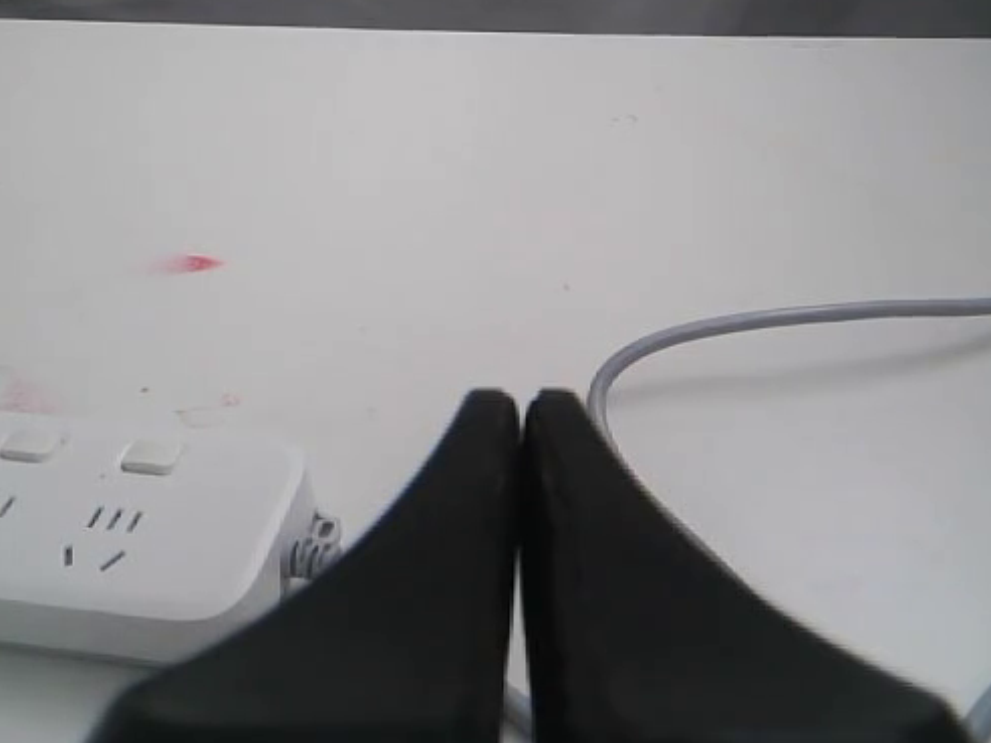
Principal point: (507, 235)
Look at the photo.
How far and in which direction is the faint pink stain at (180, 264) from the gripper's fingertips? Give it as x, y, z in millimetres using camera axes x right, y down, z forward.

(-155, -19, 346)

Estimate the switch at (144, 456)'s position minus the fingertip point, component-wise along the camera axes x right, y down, z forward, in millimetres.

(-117, 37, 197)

Express the power strip's location in a fingertip-centered frame whose axes match the camera (x right, y down, z forward). Units: millimetres.

(-145, 54, 177)

